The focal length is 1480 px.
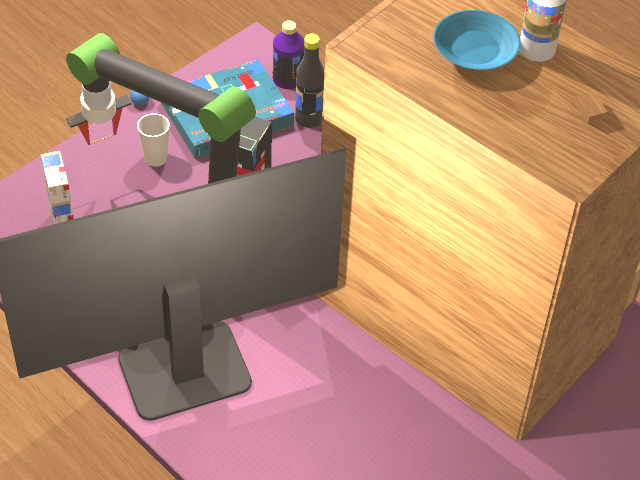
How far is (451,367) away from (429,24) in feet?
2.13

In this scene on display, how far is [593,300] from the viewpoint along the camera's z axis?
8.422ft

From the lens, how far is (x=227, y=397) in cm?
274.0

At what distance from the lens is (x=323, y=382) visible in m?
2.77

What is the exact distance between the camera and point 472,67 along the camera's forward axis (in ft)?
7.70

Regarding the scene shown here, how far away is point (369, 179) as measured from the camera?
253.4 centimetres

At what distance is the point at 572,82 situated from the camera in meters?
2.36

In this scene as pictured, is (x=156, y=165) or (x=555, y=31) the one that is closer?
(x=555, y=31)

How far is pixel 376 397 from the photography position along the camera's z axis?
2.75m

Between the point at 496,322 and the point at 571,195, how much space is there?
38.6 cm

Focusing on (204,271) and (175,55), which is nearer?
(204,271)

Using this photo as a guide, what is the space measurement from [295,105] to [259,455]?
2.904 ft

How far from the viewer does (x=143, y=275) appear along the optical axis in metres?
2.51

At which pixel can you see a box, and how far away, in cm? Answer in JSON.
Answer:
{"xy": [57, 187], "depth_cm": 282.3}

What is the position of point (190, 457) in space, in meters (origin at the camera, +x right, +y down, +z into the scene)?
(-0.232, 0.390, 2.660)

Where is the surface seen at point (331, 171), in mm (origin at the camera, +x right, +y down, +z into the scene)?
(19, -115, 2492)

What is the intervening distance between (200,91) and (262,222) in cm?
27.2

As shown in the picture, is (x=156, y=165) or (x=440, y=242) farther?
(x=156, y=165)

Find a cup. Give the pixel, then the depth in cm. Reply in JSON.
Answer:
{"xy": [154, 138], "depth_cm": 302.6}
